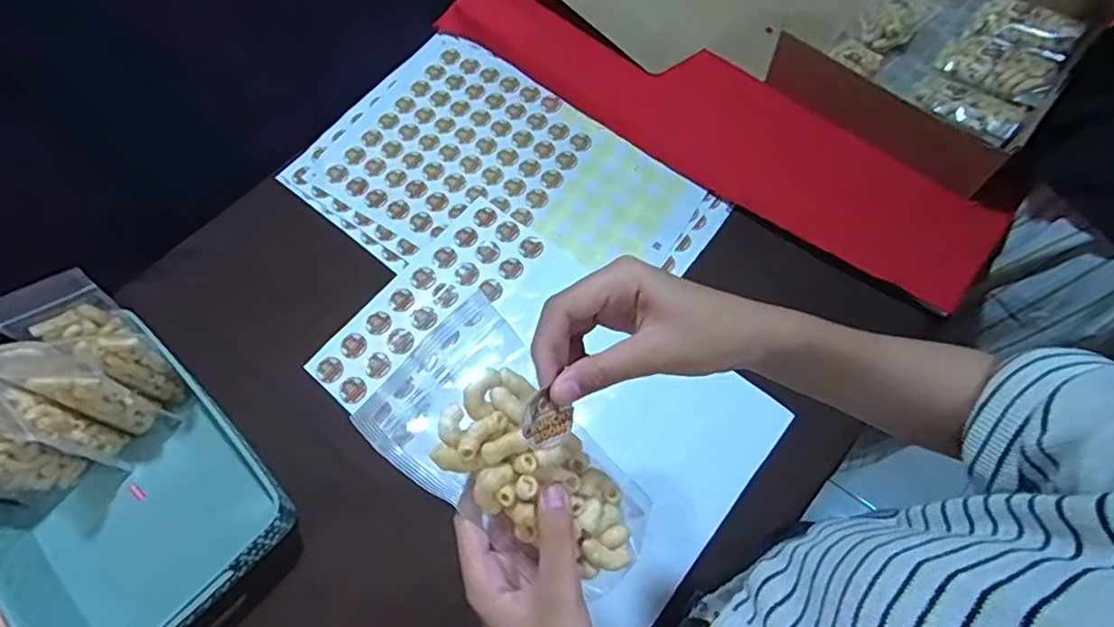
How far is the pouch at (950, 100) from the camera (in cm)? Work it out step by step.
Opposite edges: (883, 64), (1018, 131)
Actual size ≈ 19.0 cm
Size in pixels = √((1018 - 883)² + (131 - 64)²) = 151 px
Focal length ≈ 600 px
Depth = focal length · actual size / size in pixels = 600 · 19.0 / 151 = 75.5 cm
